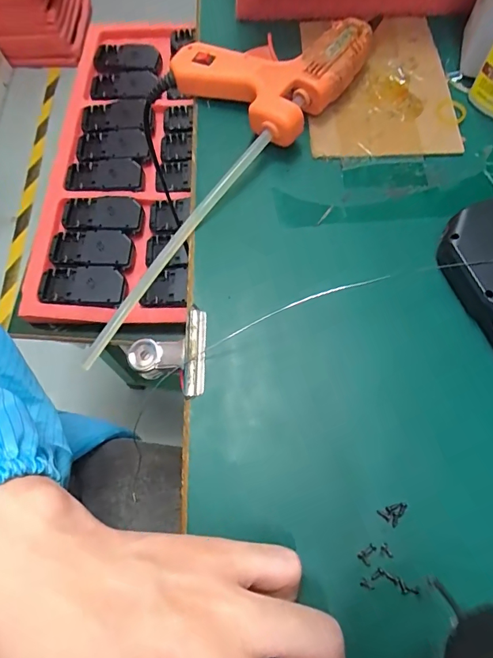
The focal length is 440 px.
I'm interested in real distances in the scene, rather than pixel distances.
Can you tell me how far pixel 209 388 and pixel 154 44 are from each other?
83.5 centimetres

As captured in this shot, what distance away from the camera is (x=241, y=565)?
180 millimetres

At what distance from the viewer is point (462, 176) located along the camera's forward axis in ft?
0.94

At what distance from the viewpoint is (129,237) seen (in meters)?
0.61

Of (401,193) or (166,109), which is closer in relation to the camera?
(401,193)

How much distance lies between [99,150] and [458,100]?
54.0 centimetres

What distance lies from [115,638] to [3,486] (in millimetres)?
81

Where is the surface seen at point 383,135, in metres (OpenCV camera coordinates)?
(0.095, -0.133, 0.301)

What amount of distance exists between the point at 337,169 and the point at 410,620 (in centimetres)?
25.7

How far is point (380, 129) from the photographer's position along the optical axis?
30.2 cm

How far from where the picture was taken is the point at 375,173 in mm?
294

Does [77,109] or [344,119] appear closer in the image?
[344,119]

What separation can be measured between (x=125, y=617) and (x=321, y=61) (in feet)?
1.06

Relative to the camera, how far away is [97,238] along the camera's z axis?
0.61 meters

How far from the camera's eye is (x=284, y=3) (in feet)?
1.18

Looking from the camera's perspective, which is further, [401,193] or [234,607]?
[401,193]

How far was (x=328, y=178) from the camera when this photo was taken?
0.952 feet

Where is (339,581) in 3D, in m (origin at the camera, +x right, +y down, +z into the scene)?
(0.043, 0.116, 0.202)

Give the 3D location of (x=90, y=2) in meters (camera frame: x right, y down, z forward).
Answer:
(-0.664, -1.392, 1.861)

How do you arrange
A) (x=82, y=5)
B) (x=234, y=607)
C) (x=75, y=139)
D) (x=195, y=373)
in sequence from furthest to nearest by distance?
1. (x=82, y=5)
2. (x=75, y=139)
3. (x=195, y=373)
4. (x=234, y=607)

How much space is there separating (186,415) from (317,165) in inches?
7.36

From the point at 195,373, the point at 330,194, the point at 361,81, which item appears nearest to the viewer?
the point at 195,373

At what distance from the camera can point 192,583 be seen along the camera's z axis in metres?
0.17
